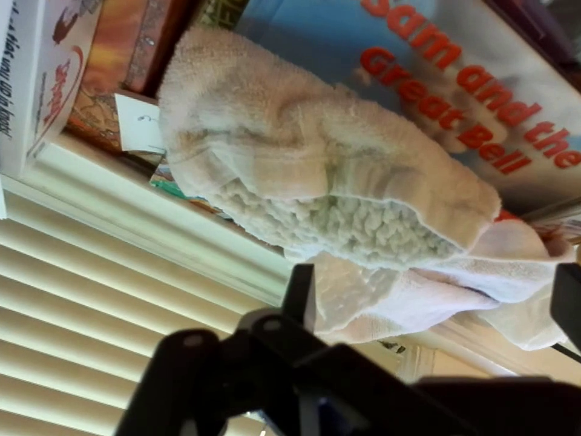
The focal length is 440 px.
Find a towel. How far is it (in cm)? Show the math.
Position in the image: (324, 173)
Edges: (159, 92), (471, 247)
Size in pixels = √((471 − 159)² + (247 − 92)²) = 348 px
Real size ≈ 15.3 cm
Depth = focal length × real size ÷ size in pixels = 440 × 15.3 ÷ 348 = 19.3 cm
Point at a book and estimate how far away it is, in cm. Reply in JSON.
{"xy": [432, 56], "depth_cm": 18.5}
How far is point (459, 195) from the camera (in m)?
0.19
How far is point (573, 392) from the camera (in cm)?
9.3
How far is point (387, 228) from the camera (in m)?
0.19
